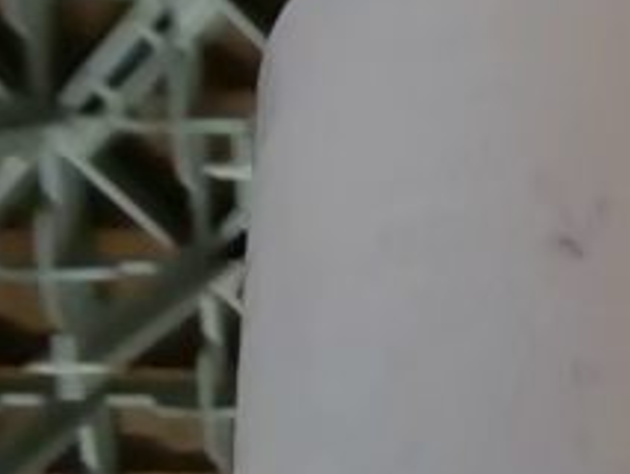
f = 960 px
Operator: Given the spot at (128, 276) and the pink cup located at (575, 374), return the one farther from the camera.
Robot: spot at (128, 276)
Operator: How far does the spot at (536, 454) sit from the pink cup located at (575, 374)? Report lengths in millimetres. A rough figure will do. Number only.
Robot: 6
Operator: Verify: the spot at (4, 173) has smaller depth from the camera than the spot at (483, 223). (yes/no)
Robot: no
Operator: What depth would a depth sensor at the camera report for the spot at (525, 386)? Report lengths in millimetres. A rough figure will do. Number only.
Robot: 68
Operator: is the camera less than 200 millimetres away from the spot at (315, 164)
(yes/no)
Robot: yes
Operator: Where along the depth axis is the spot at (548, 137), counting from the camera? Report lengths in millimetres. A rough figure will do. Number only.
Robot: 74
